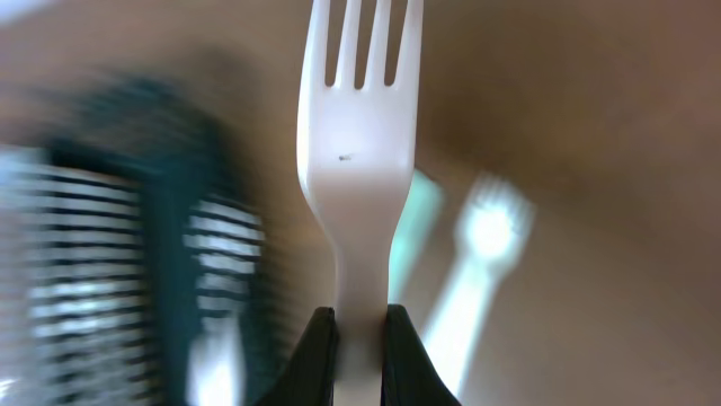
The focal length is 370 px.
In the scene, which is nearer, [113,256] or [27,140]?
[113,256]

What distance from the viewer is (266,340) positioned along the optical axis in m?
0.283

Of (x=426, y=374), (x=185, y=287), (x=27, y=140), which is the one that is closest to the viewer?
(x=426, y=374)

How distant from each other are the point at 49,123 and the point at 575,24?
48.9cm

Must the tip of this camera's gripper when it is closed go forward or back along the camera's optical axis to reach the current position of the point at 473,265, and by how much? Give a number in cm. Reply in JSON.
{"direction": "forward", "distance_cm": 16.5}

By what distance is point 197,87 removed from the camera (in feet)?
1.100

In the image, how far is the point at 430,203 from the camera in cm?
27.3

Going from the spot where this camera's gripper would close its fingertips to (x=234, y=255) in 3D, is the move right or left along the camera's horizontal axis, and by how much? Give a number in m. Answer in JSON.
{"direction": "left", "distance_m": 0.100}

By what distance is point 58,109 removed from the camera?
368mm

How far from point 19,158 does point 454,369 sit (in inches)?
12.99

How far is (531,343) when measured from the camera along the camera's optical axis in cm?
24.5

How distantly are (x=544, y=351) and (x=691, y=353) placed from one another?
0.084 meters

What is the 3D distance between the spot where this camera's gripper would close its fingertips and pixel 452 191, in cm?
19.5

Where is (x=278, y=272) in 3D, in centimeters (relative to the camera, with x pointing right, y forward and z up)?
(-6.2, 29.1, -5.6)

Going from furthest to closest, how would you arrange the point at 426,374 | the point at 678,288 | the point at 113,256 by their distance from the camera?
1. the point at 113,256
2. the point at 678,288
3. the point at 426,374

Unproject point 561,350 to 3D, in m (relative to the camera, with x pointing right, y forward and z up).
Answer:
(0.136, 0.240, -0.099)

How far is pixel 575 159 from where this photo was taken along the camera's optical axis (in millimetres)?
256

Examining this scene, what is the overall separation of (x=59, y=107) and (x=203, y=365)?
0.985 ft

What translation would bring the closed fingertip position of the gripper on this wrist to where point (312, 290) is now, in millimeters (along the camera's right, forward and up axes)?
(-34, 189, -34)

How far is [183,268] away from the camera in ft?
1.000

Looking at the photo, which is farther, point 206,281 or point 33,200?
point 206,281

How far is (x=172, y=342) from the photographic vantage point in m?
0.295

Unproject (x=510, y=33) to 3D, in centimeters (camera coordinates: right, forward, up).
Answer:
(11.8, 27.9, 12.9)

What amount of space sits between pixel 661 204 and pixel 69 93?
0.524m

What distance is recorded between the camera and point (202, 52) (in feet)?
1.116

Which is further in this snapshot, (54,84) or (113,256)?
(54,84)

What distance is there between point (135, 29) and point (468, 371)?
1.410 feet
